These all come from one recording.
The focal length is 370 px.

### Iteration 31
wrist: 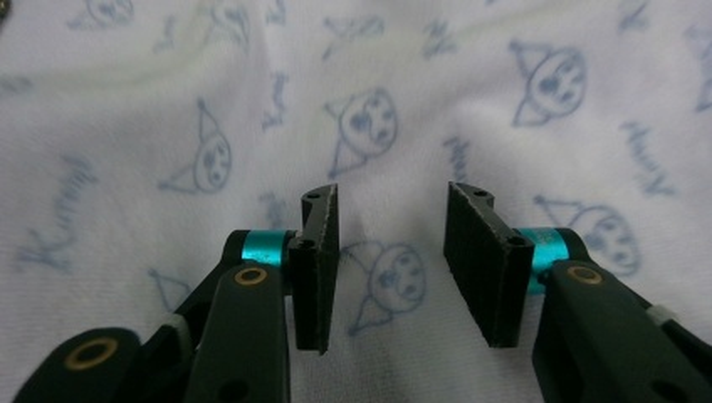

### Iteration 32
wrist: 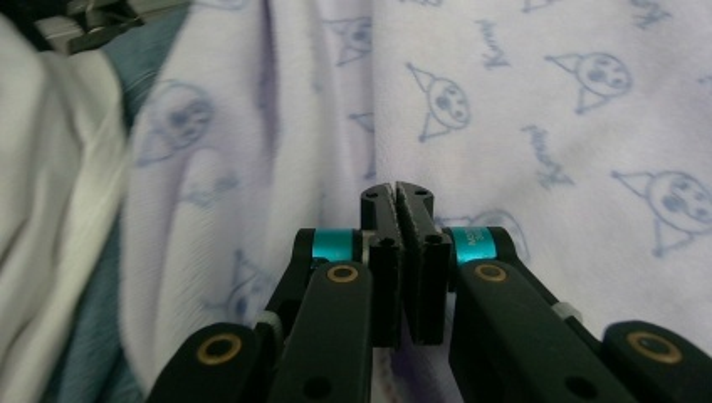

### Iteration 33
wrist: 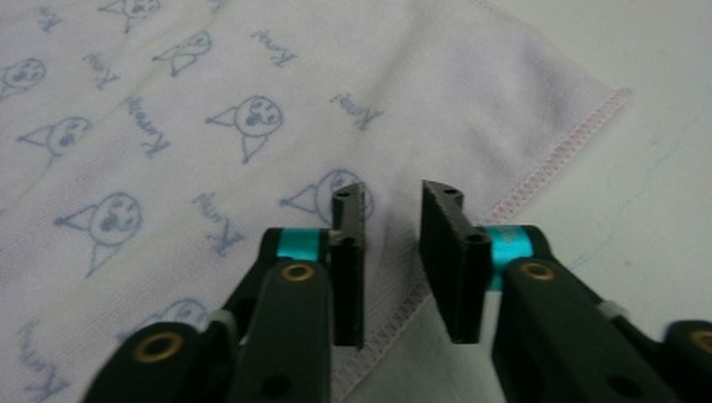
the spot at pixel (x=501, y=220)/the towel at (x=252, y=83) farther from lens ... towel at (x=252, y=83)
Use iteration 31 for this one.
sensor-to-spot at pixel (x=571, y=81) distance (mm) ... 131
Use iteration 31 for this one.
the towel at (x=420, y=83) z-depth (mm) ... 135
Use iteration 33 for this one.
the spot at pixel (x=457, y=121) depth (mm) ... 130
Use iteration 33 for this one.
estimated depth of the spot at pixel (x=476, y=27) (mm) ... 152
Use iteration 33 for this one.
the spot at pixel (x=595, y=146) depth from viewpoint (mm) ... 121
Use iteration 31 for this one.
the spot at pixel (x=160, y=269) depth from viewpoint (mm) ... 113
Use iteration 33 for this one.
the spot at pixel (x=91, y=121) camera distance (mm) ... 146
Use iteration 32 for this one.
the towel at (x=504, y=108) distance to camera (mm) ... 156
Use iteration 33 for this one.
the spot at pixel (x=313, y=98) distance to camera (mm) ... 141
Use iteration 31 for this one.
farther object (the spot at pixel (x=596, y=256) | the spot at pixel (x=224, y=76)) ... spot at pixel (x=224, y=76)
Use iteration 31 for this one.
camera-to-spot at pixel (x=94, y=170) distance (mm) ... 129
